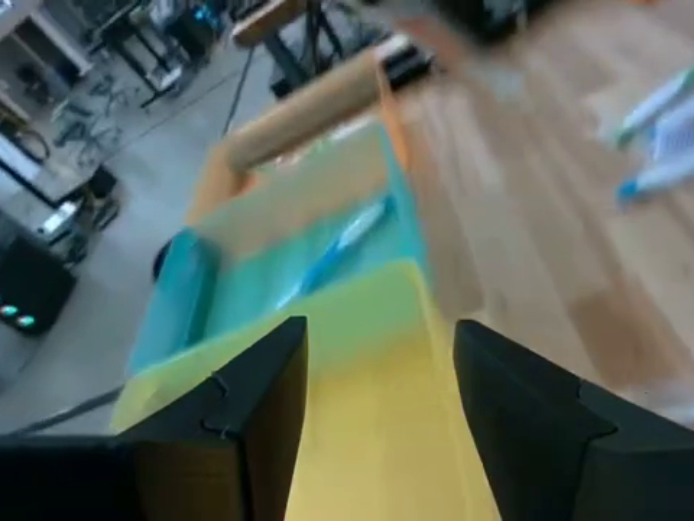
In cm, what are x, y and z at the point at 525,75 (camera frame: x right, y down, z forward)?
(18.2, -18.8, 47.6)

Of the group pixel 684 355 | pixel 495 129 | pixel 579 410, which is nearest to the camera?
pixel 579 410

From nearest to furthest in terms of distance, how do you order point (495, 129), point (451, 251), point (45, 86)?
point (451, 251)
point (495, 129)
point (45, 86)

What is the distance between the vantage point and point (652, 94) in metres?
0.366

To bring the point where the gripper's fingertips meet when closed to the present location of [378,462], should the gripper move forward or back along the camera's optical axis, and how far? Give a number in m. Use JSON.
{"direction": "forward", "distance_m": 0.175}

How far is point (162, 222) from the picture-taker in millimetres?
3016

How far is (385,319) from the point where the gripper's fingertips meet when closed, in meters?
0.213

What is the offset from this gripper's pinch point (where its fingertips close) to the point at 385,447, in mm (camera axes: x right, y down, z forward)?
(13, 96, 178)

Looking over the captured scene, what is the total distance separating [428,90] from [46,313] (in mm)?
3013

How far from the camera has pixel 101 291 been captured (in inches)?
109.73

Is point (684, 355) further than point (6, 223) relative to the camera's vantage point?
No

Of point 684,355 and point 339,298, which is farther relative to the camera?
point 339,298

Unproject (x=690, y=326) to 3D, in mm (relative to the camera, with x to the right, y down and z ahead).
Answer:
(180, 34, 242)

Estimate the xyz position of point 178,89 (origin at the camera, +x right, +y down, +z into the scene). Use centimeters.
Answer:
(-173.4, -176.1, 480.9)

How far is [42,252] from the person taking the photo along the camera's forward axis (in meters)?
2.970

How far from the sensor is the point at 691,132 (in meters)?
0.322

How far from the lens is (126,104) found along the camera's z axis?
496.0 centimetres

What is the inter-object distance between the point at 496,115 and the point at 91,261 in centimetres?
335.0

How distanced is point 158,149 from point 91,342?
7.388 ft

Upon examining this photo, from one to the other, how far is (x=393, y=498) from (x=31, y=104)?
516.1 centimetres

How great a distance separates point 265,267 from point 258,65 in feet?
13.276

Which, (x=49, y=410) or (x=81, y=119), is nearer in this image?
(x=49, y=410)

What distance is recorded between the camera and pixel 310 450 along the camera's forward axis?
0.316 m

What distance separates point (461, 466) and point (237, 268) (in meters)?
0.338

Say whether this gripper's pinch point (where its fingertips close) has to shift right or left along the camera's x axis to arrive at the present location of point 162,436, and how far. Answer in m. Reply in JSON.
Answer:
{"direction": "left", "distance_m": 0.033}

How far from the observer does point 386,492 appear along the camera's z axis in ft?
0.882

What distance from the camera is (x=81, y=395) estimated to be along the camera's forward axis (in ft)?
7.016
